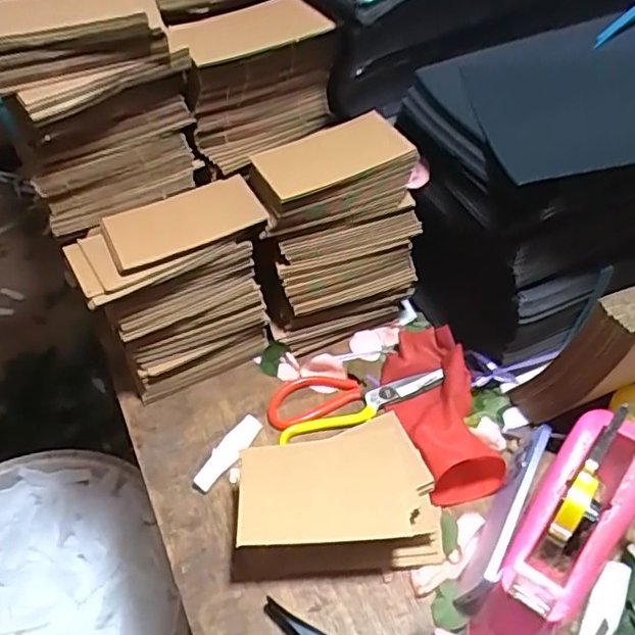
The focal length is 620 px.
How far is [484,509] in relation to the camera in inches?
22.68

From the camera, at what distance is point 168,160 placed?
1.913ft

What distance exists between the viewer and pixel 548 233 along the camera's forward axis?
507mm

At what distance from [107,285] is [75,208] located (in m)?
0.09

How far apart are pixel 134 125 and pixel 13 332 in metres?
1.64

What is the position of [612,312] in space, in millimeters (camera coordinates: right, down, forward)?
(218, -3, 458)

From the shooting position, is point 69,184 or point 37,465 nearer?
point 69,184

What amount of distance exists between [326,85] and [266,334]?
0.26 metres

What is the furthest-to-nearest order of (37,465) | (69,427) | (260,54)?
1. (69,427)
2. (37,465)
3. (260,54)

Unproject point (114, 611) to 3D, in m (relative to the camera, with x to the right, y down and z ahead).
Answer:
(-0.312, 0.452, 0.954)

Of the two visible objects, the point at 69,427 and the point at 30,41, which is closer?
the point at 30,41

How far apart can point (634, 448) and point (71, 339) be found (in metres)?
1.57

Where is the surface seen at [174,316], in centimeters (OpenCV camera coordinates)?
(-14.0, 0.0, 60.5)

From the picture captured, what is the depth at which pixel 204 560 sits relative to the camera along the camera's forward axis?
1.842 ft

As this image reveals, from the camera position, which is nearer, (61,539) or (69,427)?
(61,539)

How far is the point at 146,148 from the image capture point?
56.4cm

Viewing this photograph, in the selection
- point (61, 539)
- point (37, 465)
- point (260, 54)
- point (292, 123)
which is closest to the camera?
point (260, 54)

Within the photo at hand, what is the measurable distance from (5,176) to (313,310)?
2.27 m

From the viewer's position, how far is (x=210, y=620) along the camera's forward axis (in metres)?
0.53

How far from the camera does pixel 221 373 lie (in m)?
0.69

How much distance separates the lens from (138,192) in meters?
0.59

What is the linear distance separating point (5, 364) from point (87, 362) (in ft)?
0.89

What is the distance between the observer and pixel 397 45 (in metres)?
0.55
